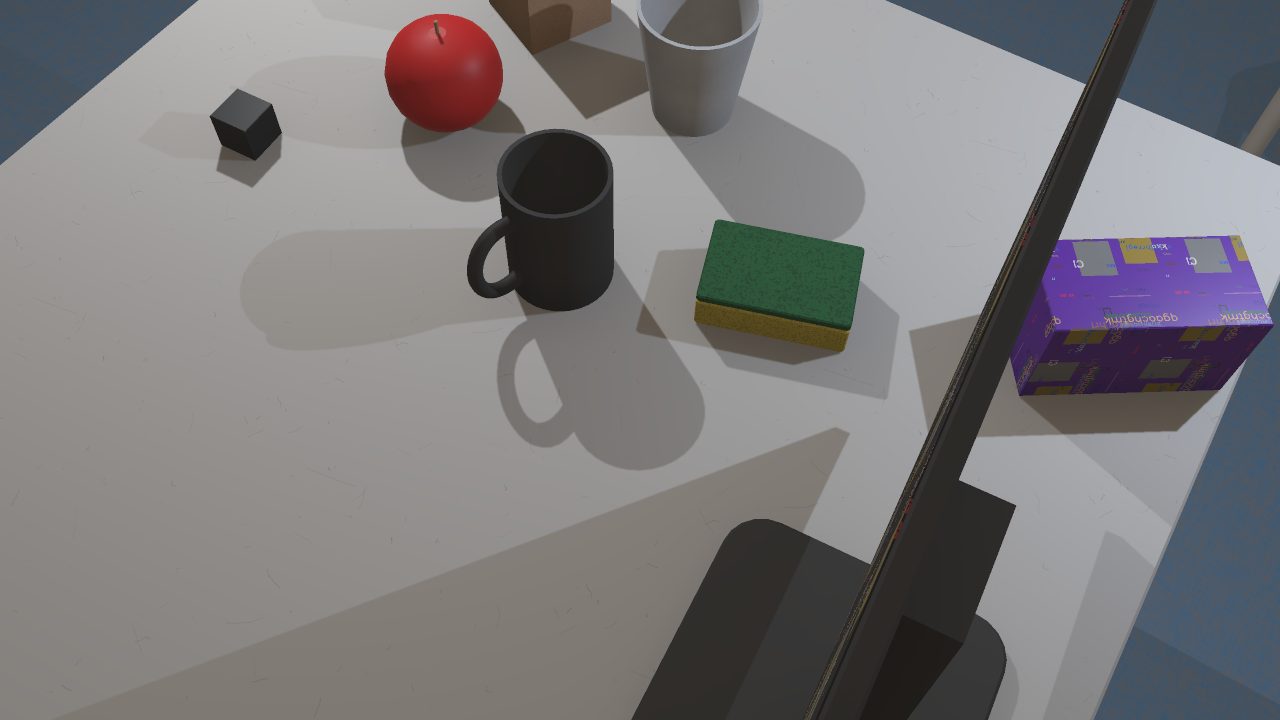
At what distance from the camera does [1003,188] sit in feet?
2.795

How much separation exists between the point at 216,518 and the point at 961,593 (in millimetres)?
474

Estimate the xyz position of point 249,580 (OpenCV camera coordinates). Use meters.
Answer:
(-0.223, 0.126, 0.690)

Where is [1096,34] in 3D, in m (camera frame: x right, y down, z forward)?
(0.799, -0.569, 2.109)

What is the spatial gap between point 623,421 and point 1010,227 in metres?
0.308

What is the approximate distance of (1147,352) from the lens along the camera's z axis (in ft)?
2.371

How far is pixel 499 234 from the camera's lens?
2.360ft

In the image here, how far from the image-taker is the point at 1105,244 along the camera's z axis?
28.79 inches

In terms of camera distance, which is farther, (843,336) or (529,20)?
(529,20)

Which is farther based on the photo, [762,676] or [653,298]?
[653,298]

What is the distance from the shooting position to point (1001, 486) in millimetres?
729

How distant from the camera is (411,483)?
28.49 inches

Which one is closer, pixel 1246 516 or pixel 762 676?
pixel 762 676

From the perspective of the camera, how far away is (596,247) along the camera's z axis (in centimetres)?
74.9

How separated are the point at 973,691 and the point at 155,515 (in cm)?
47.8

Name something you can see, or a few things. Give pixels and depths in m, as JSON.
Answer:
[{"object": "block", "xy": [246, 124], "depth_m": 0.832}, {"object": "box", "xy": [1140, 317], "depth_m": 0.704}]

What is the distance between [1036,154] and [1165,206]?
95 mm

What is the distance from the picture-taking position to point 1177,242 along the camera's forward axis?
73.3cm
